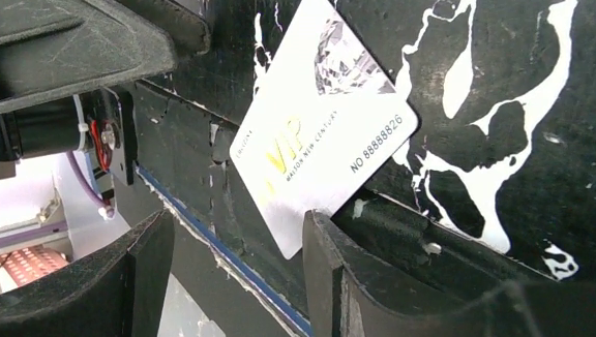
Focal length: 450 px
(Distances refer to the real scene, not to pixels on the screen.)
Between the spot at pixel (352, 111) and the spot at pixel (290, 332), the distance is 10 centimetres.
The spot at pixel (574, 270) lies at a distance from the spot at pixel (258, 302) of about 13 centimetres.
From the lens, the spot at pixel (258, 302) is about 20 centimetres away.
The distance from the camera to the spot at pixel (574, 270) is 9 centimetres.
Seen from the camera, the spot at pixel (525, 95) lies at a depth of 9 centimetres.
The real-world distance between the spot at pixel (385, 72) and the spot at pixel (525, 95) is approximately 4 centimetres.
